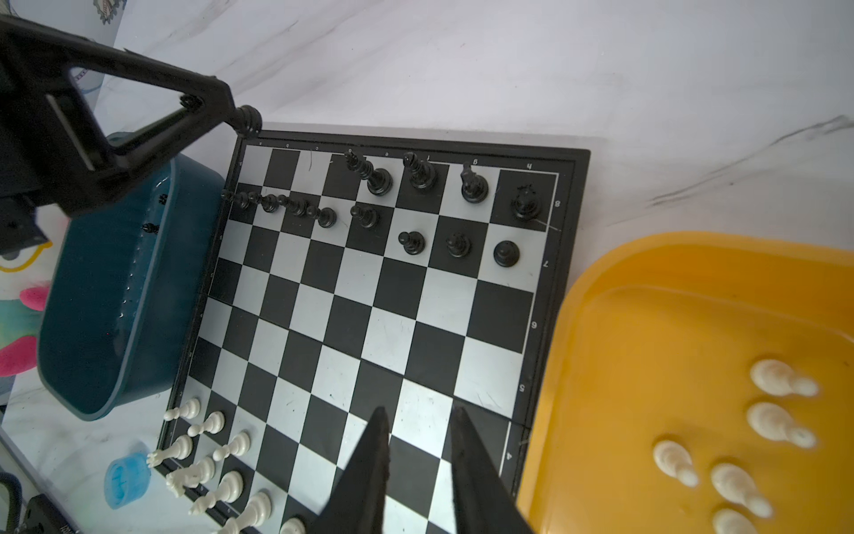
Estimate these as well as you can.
Does nudging the black chessmen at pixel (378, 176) on its left side, as the camera sees it, move it closer or farther, relative to the white pawn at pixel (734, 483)?
closer
Which way should I push the white pawn to get it farther from the black chessmen: left or right, from the camera's view?
right
If objects in the photo were listed from top to bottom, which of the white pawn or the black chessmen would come earlier?
the black chessmen
